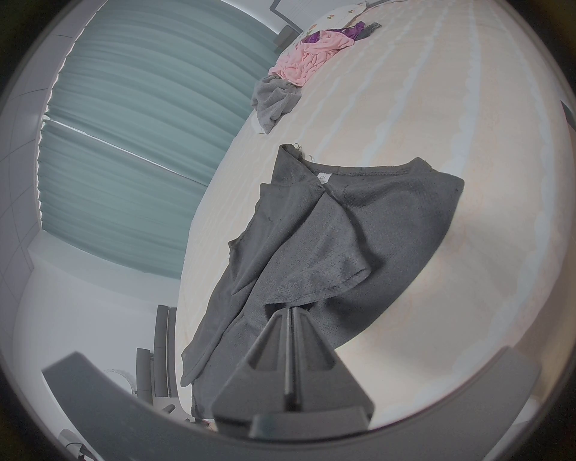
Q1. The spot at pixel (331, 212) — depth (mm)? Answer in a sentence.
A1. The spot at pixel (331, 212) sits about 125mm away.

Q2. How far off is the spot at pixel (221, 342) from whoever took this picture (mm)? Tell me briefly.
A2. Roughly 204mm from the viewpoint.

Q3. How far is it from the spot at pixel (221, 342) over to the spot at pixel (287, 106) (mm)? Tell me briefly.
A3. Somewhere around 512mm.

Q4. In this image, is the spot at pixel (287, 106) over 200mm away from the camera?
A4. Yes.

